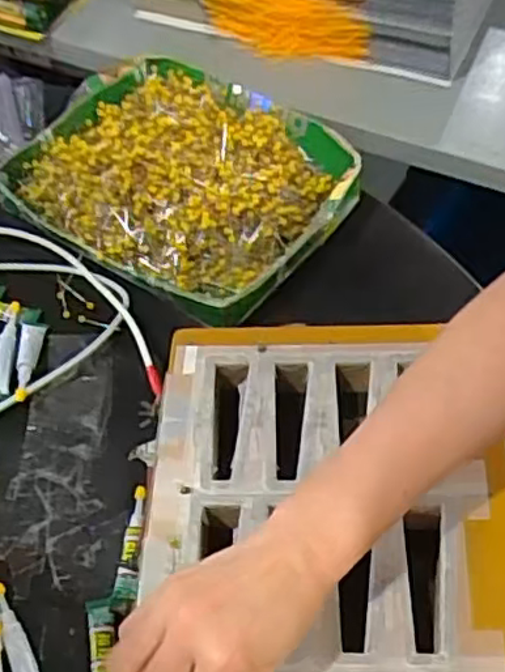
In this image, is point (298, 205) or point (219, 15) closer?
point (298, 205)

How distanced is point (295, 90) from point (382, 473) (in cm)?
56.3

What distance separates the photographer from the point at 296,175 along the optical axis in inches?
25.88

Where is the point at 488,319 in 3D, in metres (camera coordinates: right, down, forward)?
(0.118, -0.006, 0.376)

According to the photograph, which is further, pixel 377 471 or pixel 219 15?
pixel 219 15

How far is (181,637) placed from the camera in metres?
0.333

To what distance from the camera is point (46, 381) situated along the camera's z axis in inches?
22.32

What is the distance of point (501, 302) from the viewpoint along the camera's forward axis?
380mm

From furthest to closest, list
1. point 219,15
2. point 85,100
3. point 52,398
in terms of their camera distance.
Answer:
point 219,15 → point 85,100 → point 52,398

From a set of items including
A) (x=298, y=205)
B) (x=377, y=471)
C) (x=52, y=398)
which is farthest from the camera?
(x=298, y=205)

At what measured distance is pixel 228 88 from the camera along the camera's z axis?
2.347ft

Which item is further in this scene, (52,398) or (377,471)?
(52,398)

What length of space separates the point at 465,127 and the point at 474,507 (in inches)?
17.14

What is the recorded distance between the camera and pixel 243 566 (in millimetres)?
358

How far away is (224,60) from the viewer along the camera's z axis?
848mm

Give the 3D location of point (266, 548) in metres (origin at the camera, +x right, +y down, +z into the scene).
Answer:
(0.007, 0.109, 0.369)

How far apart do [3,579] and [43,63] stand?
2.028ft

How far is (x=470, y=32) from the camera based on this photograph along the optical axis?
2.549 feet

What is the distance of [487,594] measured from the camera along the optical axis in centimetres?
40.2

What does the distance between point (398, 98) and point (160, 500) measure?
0.518 metres

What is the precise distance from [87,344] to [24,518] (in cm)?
14.6

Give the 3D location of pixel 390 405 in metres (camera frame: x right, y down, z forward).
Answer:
(0.072, 0.038, 0.386)

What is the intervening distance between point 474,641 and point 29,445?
336 millimetres
